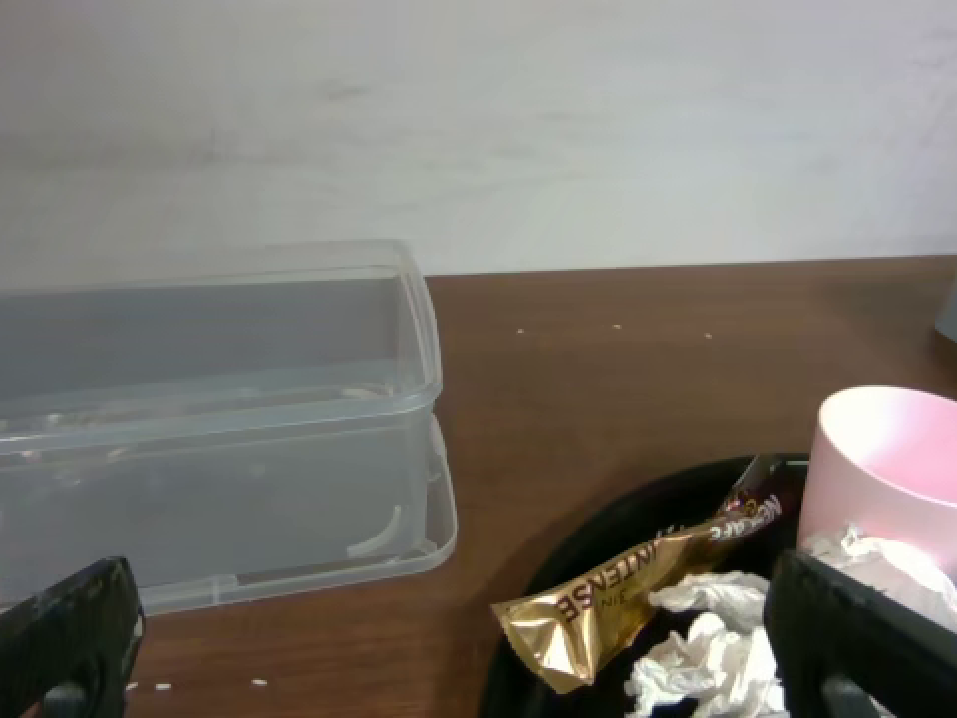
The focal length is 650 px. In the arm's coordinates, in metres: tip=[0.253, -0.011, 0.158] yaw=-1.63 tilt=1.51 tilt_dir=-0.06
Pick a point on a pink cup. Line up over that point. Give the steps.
Pink cup: pixel (928, 475)
Spot straight below the gripper: below the image
Offset right in the image: about 0.211 m
Offset up in the image: about 0.159 m
Image right, in the arm's axes = (cos(yaw), sin(yaw)) = (cos(-1.63), sin(-1.63)) = (-0.059, -0.998)
Image up, in the arm's axes = (-sin(yaw), cos(yaw)) = (0.998, -0.059)
Move = offset right * image right + offset up * image up = 0.211 * (-0.059, -0.998) + 0.159 * (0.998, -0.059) = (0.146, -0.220) m
Goal = tip + move = (0.253, -0.011) + (0.146, -0.220) = (0.399, -0.231) m
Length of the move = sqrt(0.146^2 + (-0.220)^2) = 0.264 m
Lined up before moving (within 0.02 m)? 0.264 >= 0.02, so no
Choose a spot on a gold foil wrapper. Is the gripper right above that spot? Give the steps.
Gold foil wrapper: pixel (573, 625)
Spot straight below the gripper: below the image
Offset right in the image: about 0.044 m
Offset up in the image: about 0.099 m
Image right, in the arm's axes = (cos(yaw), sin(yaw)) = (cos(-1.63), sin(-1.63)) = (-0.059, -0.998)
Image up, in the arm's axes = (-sin(yaw), cos(yaw)) = (0.998, -0.059)
Move = offset right * image right + offset up * image up = 0.044 * (-0.059, -0.998) + 0.099 * (0.998, -0.059) = (0.096, -0.050) m
Goal = tip + move = (0.253, -0.011) + (0.096, -0.050) = (0.349, -0.061) m
Length of the move = sqrt(0.096^2 + (-0.050)^2) = 0.108 m
Lined up (within 0.02 m)? 0.108 >= 0.02, so no
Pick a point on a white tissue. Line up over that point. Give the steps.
White tissue: pixel (880, 561)
Spot straight below the gripper: below the image
Offset right in the image: about 0.158 m
Offset up in the image: about 0.106 m
Image right, in the arm's axes = (cos(yaw), sin(yaw)) = (cos(-1.63), sin(-1.63)) = (-0.059, -0.998)
Image up, in the arm's axes = (-sin(yaw), cos(yaw)) = (0.998, -0.059)
Move = offset right * image right + offset up * image up = 0.158 * (-0.059, -0.998) + 0.106 * (0.998, -0.059) = (0.096, -0.164) m
Goal = tip + move = (0.253, -0.011) + (0.096, -0.164) = (0.349, -0.175) m
Length of the move = sqrt(0.096^2 + (-0.164)^2) = 0.190 m
Lined up before moving (within 0.02 m)? 0.190 >= 0.02, so no
